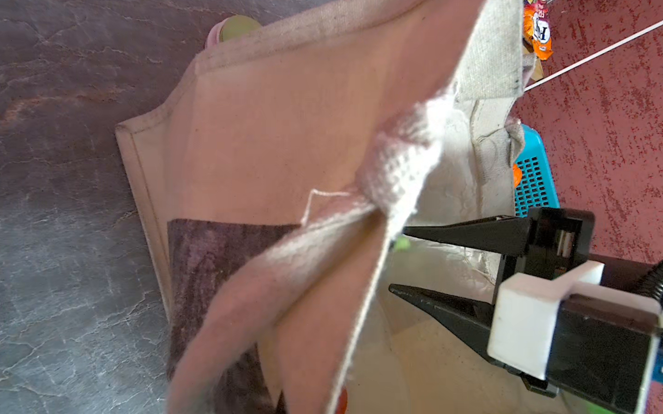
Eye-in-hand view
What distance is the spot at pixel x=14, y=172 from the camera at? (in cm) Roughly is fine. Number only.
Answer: 21
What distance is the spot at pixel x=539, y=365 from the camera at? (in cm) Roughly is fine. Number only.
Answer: 12
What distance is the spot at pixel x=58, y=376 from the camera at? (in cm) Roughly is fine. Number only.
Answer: 20
